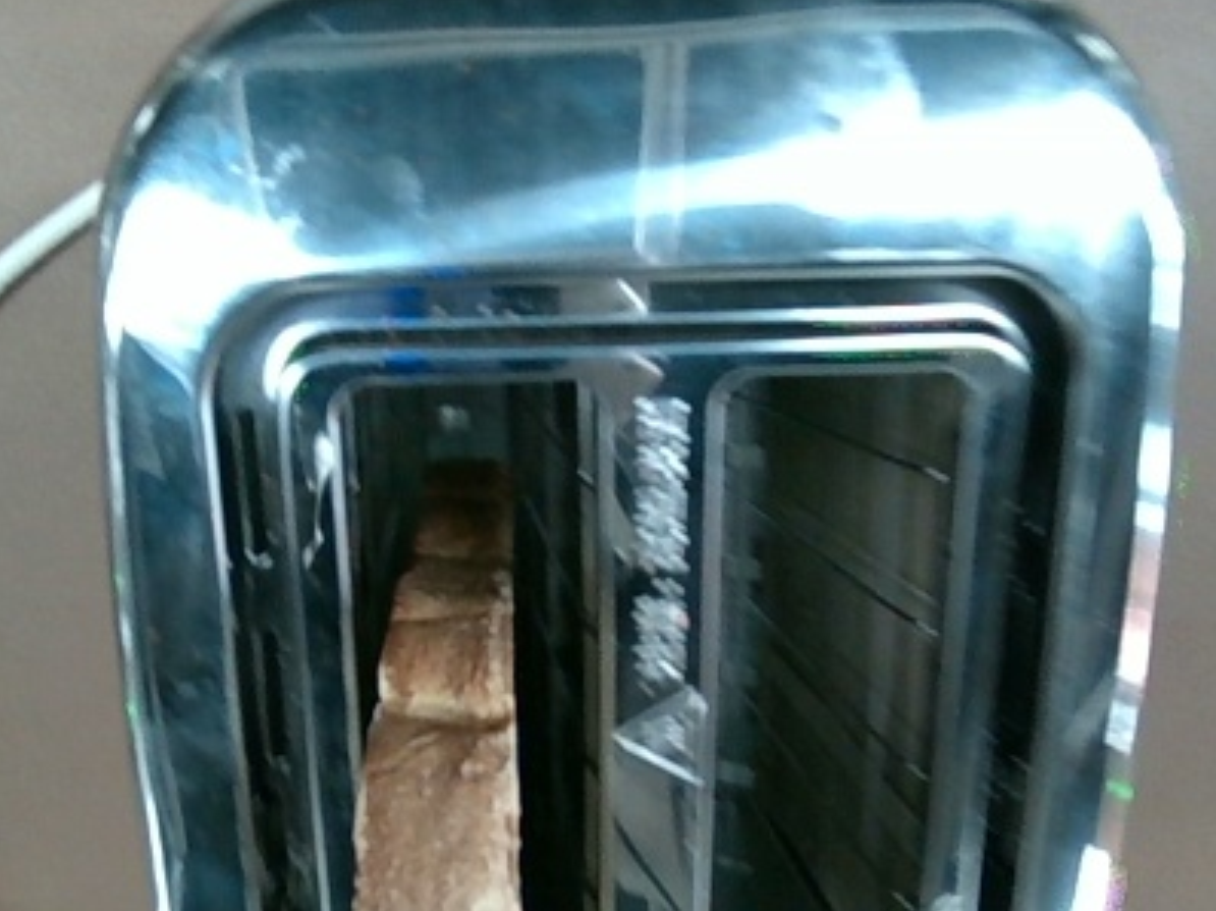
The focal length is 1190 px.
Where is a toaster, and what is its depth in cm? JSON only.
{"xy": [774, 243], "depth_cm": 15.4}
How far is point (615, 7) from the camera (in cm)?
14.6
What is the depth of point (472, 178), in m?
0.150
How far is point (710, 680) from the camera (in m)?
0.174
